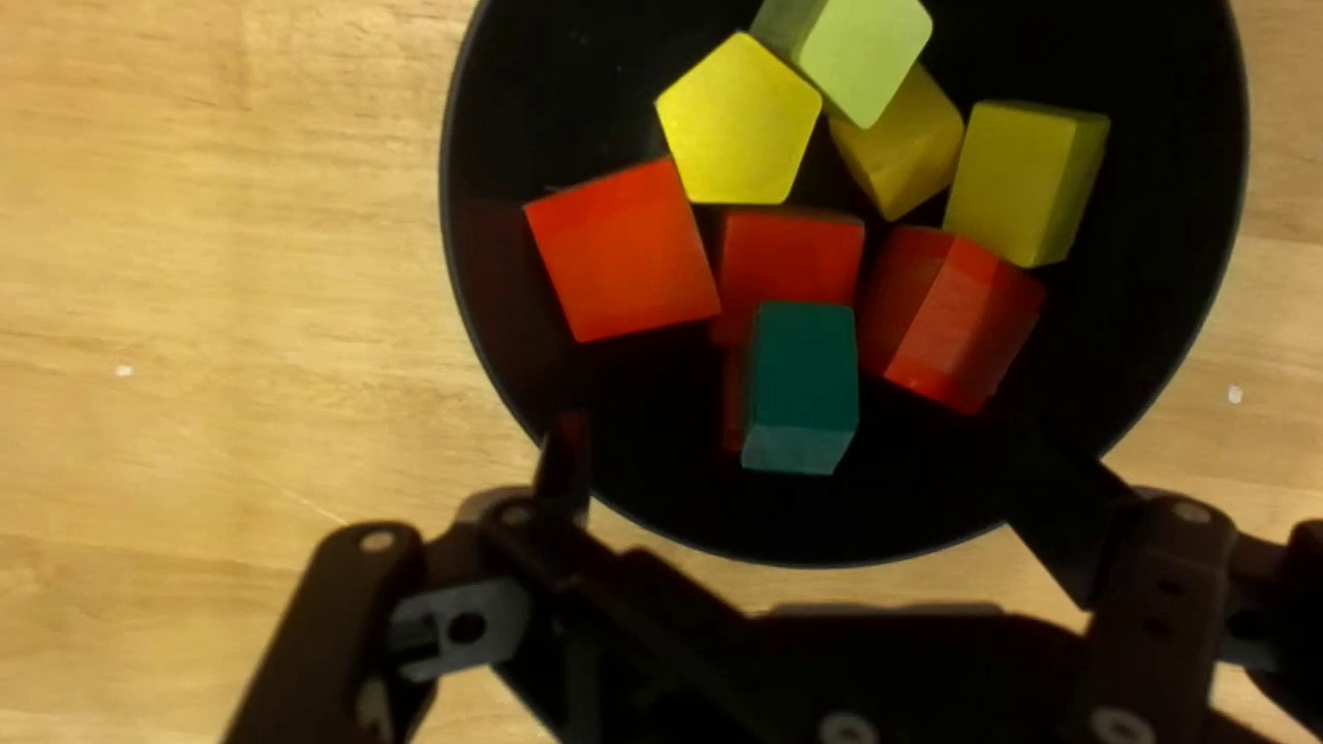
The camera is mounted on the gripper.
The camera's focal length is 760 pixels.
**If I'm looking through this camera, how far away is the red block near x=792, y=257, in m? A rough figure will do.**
Approximately 0.20 m.

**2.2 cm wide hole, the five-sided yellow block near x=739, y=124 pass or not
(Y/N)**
N

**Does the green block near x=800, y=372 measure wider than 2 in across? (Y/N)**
N

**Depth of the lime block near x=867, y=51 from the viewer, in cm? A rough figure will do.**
The lime block near x=867, y=51 sits about 17 cm away.

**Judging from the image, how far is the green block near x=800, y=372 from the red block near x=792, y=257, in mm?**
Around 35 mm, point to point.

